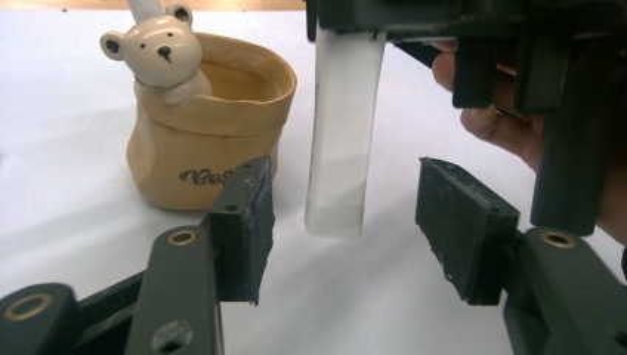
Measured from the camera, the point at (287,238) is 0.191 m away.
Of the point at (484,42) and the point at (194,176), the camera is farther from the point at (194,176).
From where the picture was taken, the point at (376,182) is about 0.251 m away.
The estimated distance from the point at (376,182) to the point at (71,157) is 0.204 m.
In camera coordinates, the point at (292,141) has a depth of 0.259 m.
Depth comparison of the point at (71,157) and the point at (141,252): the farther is the point at (71,157).
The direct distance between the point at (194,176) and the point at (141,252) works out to 0.047 m.
